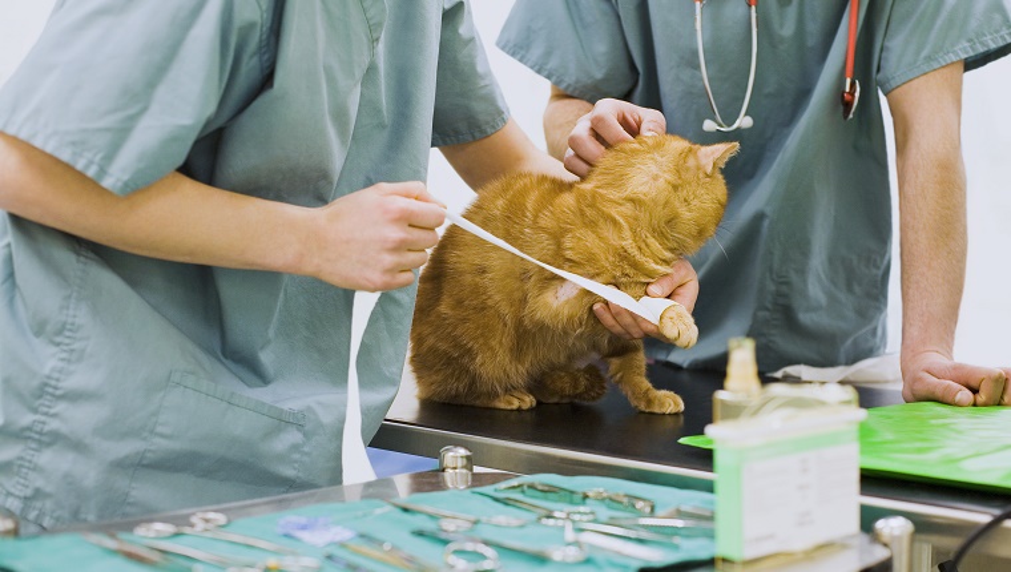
From the lens, the orange tabby cat is about 1.29 metres away.
